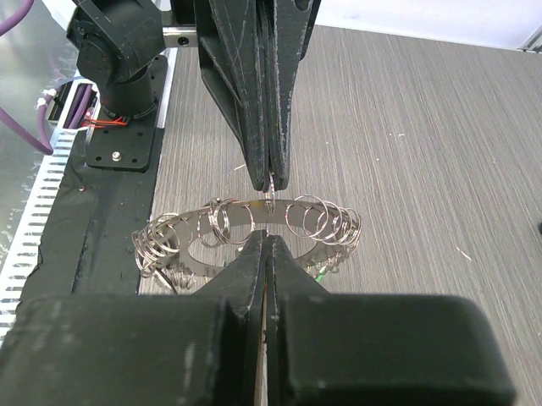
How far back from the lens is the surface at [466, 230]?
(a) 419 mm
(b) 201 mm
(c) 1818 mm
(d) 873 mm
(a) 419 mm
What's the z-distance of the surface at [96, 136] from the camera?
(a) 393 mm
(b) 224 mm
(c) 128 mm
(a) 393 mm
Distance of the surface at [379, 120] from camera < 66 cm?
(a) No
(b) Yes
(b) Yes
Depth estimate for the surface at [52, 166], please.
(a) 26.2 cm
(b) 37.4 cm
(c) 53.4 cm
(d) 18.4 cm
(b) 37.4 cm
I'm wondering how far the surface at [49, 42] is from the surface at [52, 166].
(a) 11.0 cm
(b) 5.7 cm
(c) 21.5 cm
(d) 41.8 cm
(c) 21.5 cm
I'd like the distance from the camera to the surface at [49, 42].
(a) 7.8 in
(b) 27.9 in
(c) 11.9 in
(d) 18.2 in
(d) 18.2 in
